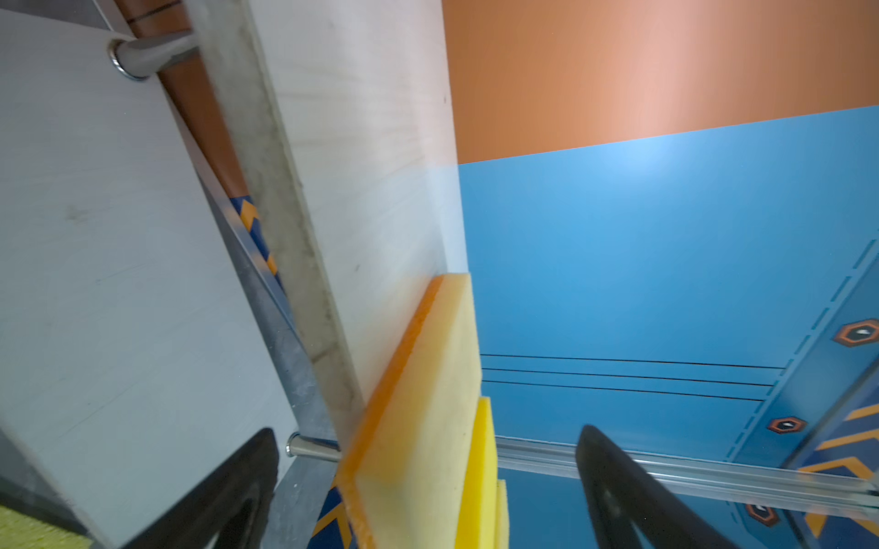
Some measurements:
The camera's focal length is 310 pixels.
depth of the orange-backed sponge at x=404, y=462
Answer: 8.7 cm.
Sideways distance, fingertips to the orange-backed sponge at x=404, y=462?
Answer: My estimate is 0.7 cm left.
